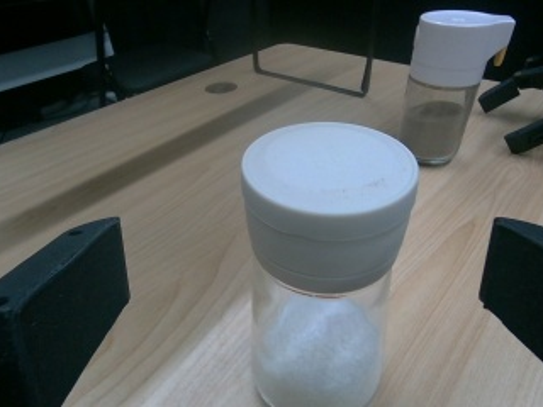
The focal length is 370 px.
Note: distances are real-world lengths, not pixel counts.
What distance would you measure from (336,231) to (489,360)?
0.18 metres

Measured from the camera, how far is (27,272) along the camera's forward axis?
0.06 meters

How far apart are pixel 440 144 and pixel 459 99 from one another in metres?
0.05

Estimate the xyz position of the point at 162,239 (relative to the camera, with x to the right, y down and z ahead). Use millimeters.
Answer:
(-94, 31, 317)

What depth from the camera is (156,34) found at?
6.702ft

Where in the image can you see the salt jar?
[324,262]

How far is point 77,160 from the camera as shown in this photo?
0.43 metres

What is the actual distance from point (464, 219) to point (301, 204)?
0.27 meters

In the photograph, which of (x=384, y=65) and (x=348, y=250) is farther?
(x=384, y=65)

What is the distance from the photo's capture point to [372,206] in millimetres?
125

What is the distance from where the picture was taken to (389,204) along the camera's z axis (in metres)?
0.12

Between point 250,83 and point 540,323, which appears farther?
point 250,83

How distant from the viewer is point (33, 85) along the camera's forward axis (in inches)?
84.12

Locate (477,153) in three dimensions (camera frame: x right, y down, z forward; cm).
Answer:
(24.2, -5.9, 43.2)

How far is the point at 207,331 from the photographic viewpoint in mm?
244

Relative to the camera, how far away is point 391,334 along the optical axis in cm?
24.7

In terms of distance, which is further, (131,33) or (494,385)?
(131,33)

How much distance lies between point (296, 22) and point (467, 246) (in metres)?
1.10
